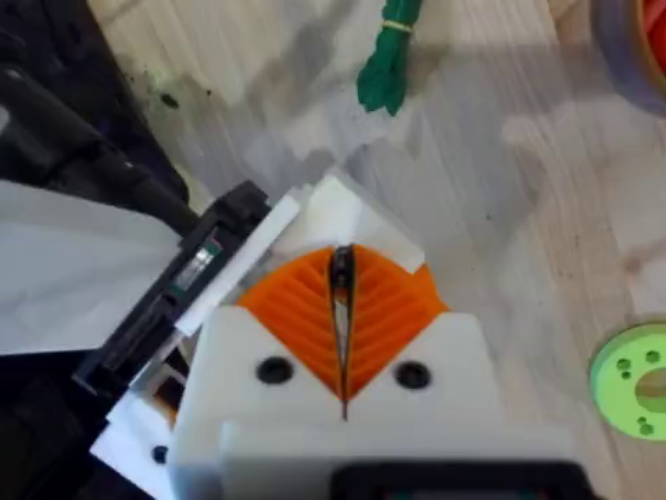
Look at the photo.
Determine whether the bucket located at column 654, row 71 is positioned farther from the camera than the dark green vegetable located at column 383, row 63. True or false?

false

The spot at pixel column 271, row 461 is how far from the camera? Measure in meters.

0.092 m

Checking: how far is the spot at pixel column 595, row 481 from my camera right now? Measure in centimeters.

41.6 cm

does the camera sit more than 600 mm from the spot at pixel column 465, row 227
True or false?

false

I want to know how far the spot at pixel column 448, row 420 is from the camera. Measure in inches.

4.3 in

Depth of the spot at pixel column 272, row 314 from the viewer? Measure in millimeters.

147 mm

